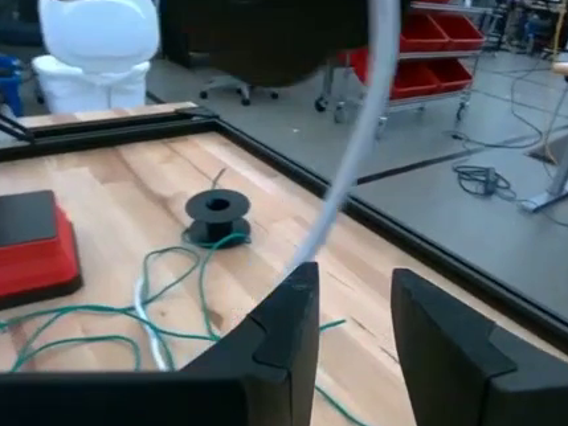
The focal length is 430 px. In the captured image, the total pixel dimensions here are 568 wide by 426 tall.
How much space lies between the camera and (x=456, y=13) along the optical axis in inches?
124.67

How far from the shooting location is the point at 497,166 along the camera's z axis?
282.7 centimetres

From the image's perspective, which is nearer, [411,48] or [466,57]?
[411,48]

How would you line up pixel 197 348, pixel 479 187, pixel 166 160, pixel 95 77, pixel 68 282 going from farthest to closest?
pixel 479 187 → pixel 95 77 → pixel 166 160 → pixel 68 282 → pixel 197 348

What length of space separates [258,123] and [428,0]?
1.466m

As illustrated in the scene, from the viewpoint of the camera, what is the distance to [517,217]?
2.174m

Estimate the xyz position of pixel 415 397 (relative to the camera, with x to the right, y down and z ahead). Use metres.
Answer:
(0.027, 0.037, 0.085)

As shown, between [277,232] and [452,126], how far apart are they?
343.9cm

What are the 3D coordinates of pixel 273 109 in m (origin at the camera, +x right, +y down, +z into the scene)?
(-0.081, -0.857, 3.538)

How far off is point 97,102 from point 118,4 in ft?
1.348

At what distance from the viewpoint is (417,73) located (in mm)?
3200

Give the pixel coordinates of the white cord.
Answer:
(355, 142)

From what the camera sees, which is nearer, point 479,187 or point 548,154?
point 479,187

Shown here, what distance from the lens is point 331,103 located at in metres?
3.602

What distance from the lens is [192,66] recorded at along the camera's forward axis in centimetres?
458.0

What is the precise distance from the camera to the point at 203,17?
10.7cm

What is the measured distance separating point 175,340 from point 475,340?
0.309m

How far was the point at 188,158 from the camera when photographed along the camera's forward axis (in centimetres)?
65.8
